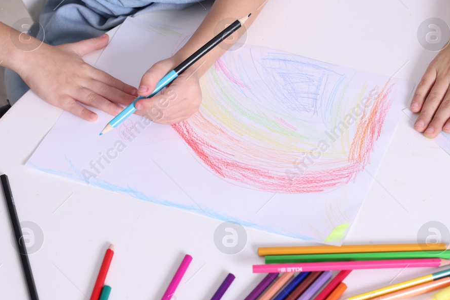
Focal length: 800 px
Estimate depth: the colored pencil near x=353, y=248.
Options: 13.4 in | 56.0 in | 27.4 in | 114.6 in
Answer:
27.4 in
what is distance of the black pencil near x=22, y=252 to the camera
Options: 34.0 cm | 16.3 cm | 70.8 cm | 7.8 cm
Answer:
70.8 cm
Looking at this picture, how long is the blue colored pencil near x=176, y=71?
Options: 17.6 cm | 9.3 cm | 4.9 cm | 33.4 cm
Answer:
17.6 cm
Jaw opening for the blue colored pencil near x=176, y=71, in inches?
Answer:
0.3 in
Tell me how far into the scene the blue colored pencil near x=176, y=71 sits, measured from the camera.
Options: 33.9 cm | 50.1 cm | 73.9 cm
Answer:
73.9 cm
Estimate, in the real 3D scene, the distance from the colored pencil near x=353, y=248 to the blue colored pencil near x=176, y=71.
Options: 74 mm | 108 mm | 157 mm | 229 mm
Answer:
229 mm
